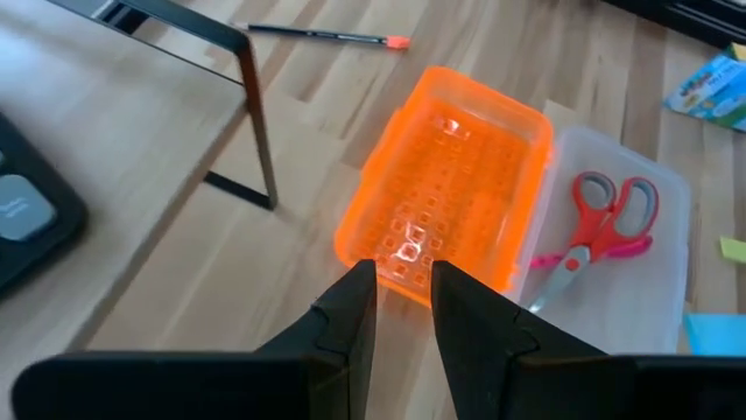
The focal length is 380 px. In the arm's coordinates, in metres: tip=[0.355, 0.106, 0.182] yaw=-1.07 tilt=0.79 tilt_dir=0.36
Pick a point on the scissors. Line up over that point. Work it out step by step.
Scissors: at (599, 237)
Going straight down, the gripper lands at: (354, 346)
Gap right in the image: about 0.212 m
Gap up in the image: about 0.091 m
Image right, in the arm's axes = (cos(yaw), sin(yaw)) = (cos(-1.07), sin(-1.07)) = (0.480, -0.877)
Image up, in the arm's axes = (-sin(yaw), cos(yaw)) = (0.877, 0.480)
Move = gap right * image right + gap up * image up = 0.212 * (0.480, -0.877) + 0.091 * (0.877, 0.480) = (0.182, -0.142) m
Target = tip + move = (0.355, 0.106) + (0.182, -0.142) = (0.537, -0.036) m
Length of the move = sqrt(0.182^2 + (-0.142)^2) = 0.231 m
Already lined up (within 0.02 m)? 0.231 >= 0.02, so no
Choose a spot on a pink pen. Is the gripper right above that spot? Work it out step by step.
Pink pen: at (544, 261)
Going straight down, the gripper lands at: (354, 346)
Gap right in the image: about 0.162 m
Gap up in the image: about 0.071 m
Image right, in the arm's axes = (cos(yaw), sin(yaw)) = (cos(-1.07), sin(-1.07)) = (0.480, -0.877)
Image up, in the arm's axes = (-sin(yaw), cos(yaw)) = (0.877, 0.480)
Move = gap right * image right + gap up * image up = 0.162 * (0.480, -0.877) + 0.071 * (0.877, 0.480) = (0.140, -0.108) m
Target = tip + move = (0.355, 0.106) + (0.140, -0.108) = (0.495, -0.002) m
Length of the move = sqrt(0.140^2 + (-0.108)^2) = 0.177 m
Lined up (within 0.02 m)? 0.177 >= 0.02, so no
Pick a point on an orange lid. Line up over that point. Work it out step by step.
Orange lid: at (444, 198)
Going straight down, the gripper lands at: (354, 346)
Gap right in the image: about 0.079 m
Gap up in the image: about 0.130 m
Image right, in the arm's axes = (cos(yaw), sin(yaw)) = (cos(-1.07), sin(-1.07)) = (0.480, -0.877)
Image up, in the arm's axes = (-sin(yaw), cos(yaw)) = (0.877, 0.480)
Move = gap right * image right + gap up * image up = 0.079 * (0.480, -0.877) + 0.130 * (0.877, 0.480) = (0.152, -0.007) m
Target = tip + move = (0.355, 0.106) + (0.152, -0.007) = (0.507, 0.099) m
Length of the move = sqrt(0.152^2 + (-0.007)^2) = 0.152 m
Already lined up (within 0.02 m)? 0.152 >= 0.02, so no
